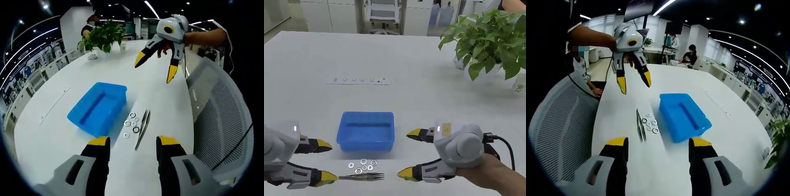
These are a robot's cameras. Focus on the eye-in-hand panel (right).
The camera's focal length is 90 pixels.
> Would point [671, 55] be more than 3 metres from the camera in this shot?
No.
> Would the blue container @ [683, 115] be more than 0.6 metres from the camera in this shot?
No.
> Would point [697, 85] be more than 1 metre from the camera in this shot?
No.
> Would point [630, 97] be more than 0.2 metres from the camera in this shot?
Yes.
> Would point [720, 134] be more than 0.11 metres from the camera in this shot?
Yes.
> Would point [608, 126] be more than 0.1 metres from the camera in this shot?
Yes.
